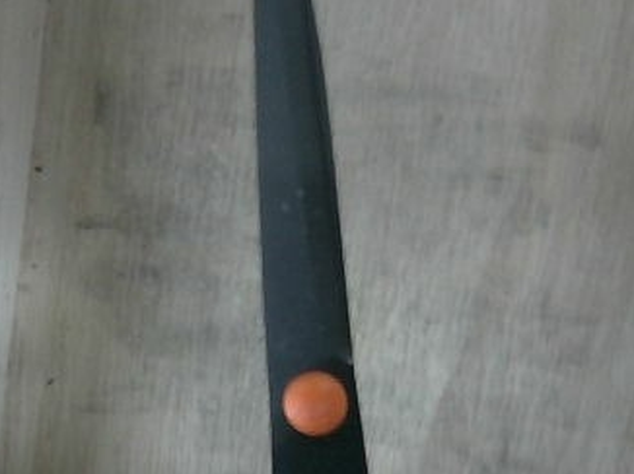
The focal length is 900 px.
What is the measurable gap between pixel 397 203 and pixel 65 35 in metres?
0.090

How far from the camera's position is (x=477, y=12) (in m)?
0.214

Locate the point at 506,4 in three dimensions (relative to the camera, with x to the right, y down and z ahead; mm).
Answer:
(43, -53, 214)

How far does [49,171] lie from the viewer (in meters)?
0.219

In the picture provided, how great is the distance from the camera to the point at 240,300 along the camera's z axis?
0.220 meters

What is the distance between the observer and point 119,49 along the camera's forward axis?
0.217 metres

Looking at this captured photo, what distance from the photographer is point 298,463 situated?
0.137 metres

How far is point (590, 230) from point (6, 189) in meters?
0.137

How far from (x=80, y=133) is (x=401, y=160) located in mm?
78

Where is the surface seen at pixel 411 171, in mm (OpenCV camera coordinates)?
(22, -15, 217)

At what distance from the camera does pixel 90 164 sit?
0.219 m

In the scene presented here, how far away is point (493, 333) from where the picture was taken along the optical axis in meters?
0.219

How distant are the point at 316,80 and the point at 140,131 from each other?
0.253ft

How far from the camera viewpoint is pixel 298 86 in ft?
0.497

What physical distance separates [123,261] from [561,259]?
4.15 inches

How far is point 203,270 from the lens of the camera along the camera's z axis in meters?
0.220

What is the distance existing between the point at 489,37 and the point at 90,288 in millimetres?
113

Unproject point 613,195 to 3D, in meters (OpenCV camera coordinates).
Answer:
(0.069, -0.010, 0.217)
